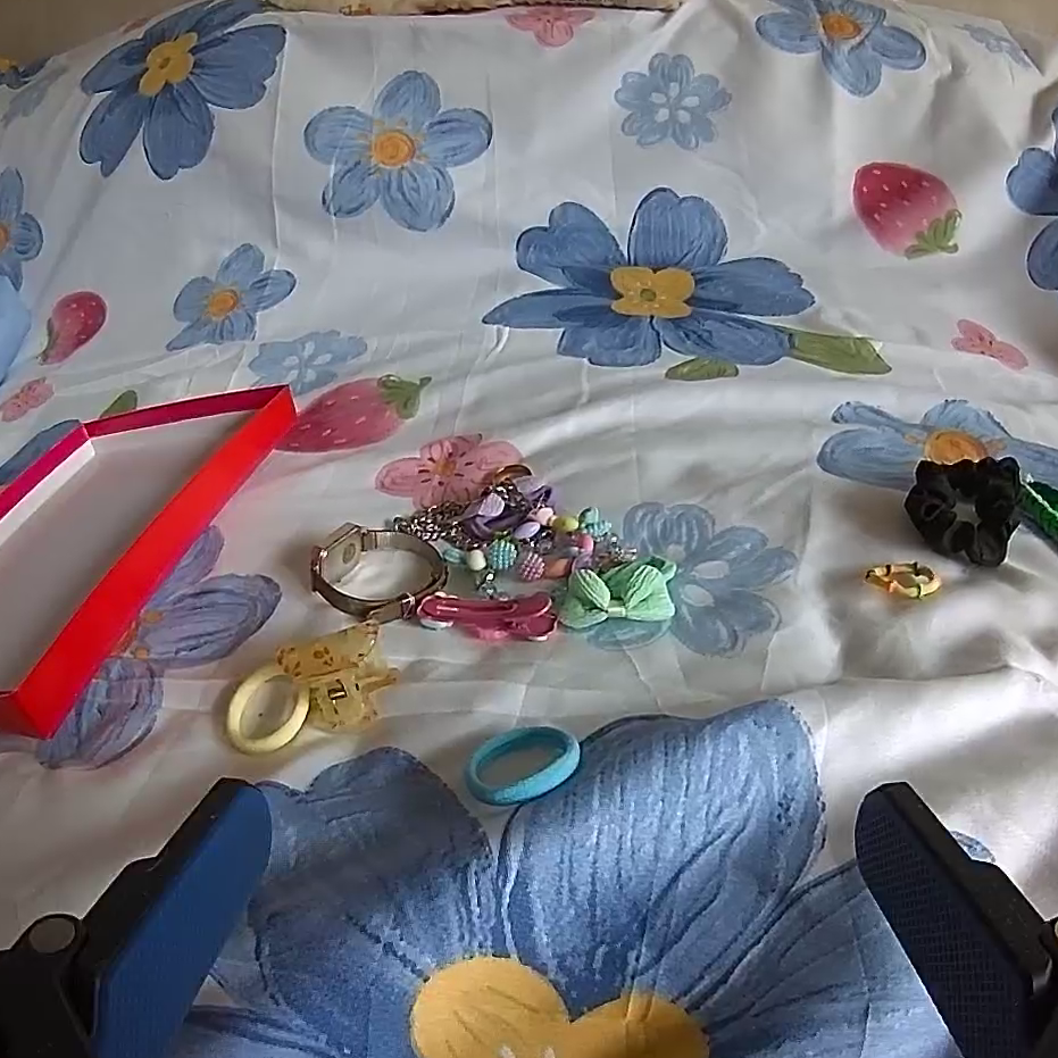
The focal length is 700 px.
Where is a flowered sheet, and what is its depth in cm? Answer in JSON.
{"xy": [744, 256], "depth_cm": 61.1}
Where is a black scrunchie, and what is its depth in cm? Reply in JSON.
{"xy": [972, 482], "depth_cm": 31.5}
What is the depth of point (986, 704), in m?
0.22
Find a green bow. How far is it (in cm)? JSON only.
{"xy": [636, 589], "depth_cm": 28.3}
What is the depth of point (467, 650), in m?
0.28
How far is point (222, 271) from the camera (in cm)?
62.8
